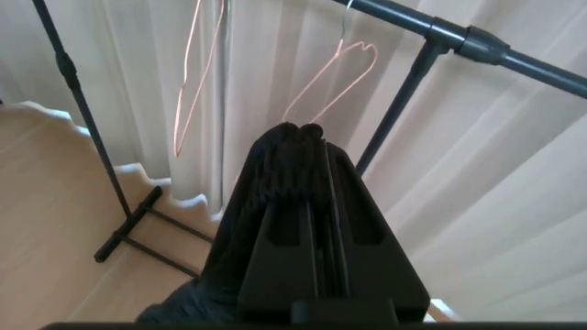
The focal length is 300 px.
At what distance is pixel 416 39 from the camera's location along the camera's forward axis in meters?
0.594

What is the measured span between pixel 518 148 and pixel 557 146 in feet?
0.218

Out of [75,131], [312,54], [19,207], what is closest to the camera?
[312,54]

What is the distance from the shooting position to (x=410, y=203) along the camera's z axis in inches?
37.19

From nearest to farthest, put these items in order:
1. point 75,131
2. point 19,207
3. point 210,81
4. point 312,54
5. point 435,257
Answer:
point 312,54 < point 210,81 < point 435,257 < point 19,207 < point 75,131

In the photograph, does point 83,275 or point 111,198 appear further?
point 111,198

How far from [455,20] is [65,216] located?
1595mm

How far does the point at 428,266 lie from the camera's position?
3.770 ft

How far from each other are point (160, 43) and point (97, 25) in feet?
0.827

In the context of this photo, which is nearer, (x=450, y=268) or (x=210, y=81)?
(x=210, y=81)

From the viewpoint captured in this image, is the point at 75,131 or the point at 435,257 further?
the point at 75,131

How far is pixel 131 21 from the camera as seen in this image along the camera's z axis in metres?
0.846

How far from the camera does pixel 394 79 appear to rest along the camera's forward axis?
26.41 inches

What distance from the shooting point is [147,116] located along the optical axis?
114.4 cm

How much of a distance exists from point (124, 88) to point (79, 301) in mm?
825

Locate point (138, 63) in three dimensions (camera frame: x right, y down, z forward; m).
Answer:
(-0.486, -0.329, 0.956)

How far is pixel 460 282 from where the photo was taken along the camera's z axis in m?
1.162

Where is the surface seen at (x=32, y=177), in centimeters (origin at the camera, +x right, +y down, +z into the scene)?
(-121.5, 5.5, 139.8)

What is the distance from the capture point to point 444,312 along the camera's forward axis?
4.466 feet

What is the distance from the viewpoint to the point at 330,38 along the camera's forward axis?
0.675m

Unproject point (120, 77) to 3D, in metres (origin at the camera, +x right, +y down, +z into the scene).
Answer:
(-0.591, -0.308, 1.036)

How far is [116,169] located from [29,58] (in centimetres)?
57.8

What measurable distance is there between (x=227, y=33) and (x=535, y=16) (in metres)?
0.622
